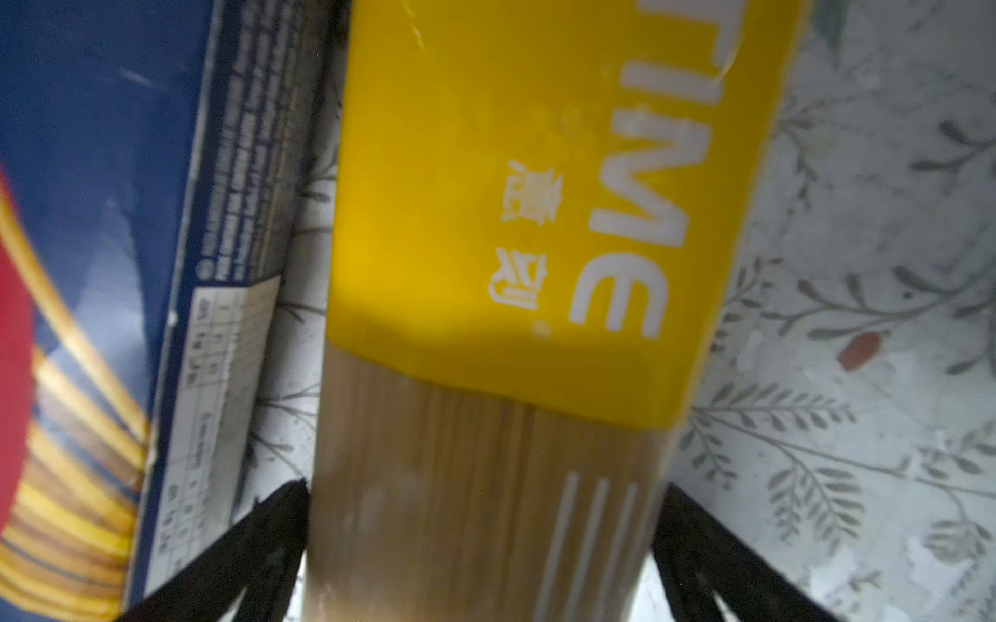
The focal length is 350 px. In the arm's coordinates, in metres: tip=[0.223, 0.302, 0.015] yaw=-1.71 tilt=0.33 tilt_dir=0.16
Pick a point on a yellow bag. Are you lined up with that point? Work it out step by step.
Yellow bag: pixel (485, 215)
Spot straight below the gripper: (476, 502)
Error right in the picture: about 0.005 m
Error up in the picture: about 0.068 m
Picture right, in the arm's axes = (cos(yaw), sin(yaw)) = (cos(-1.71), sin(-1.71)) = (-0.139, -0.990)
Picture up, in the arm's axes = (-sin(yaw), cos(yaw)) = (0.990, -0.139)
Move = error right * picture right + error up * picture up = 0.005 * (-0.139, -0.990) + 0.068 * (0.990, -0.139) = (0.067, -0.014) m
Goal = tip + move = (0.223, 0.302) + (0.067, -0.014) = (0.290, 0.288) m
Length of the move = sqrt(0.067^2 + (-0.014)^2) = 0.068 m
Lined up (within 0.02 m)? 0.068 >= 0.02, so no
